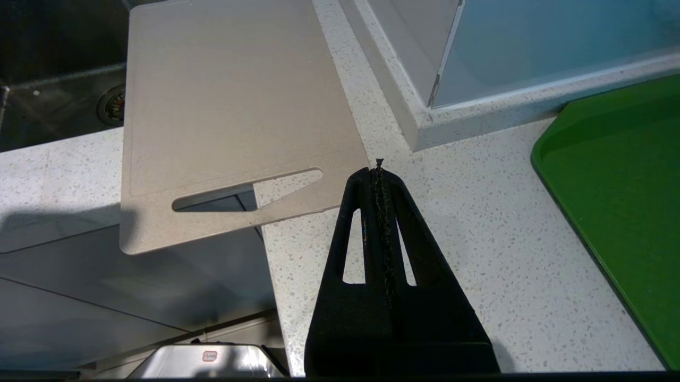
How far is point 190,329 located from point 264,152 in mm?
809

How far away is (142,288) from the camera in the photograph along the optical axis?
1.901 ft

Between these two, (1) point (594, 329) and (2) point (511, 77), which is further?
(2) point (511, 77)

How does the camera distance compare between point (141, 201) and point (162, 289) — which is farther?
point (162, 289)

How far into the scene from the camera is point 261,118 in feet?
1.247

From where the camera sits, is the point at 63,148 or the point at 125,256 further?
the point at 125,256

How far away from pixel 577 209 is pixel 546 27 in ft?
0.565

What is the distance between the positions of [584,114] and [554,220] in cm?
12.3

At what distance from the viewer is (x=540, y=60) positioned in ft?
1.020

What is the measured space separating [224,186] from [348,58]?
215mm

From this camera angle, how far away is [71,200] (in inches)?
13.48

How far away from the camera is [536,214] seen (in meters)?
0.328

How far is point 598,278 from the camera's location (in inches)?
11.60

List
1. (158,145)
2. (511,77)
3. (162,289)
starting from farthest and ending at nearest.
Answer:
(162,289), (158,145), (511,77)

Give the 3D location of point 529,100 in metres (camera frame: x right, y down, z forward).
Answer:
(0.191, -0.091, 0.344)

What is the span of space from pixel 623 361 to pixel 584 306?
44 mm

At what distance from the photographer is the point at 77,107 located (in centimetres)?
68.8

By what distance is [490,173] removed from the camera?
1.152ft

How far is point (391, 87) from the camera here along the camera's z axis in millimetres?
360

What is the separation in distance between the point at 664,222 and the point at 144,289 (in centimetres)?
71.4

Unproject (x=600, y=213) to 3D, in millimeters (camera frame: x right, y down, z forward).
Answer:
(250, 22, 327)

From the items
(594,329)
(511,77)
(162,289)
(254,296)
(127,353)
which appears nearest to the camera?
(594,329)

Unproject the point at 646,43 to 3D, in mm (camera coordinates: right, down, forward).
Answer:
(304, -146, 337)
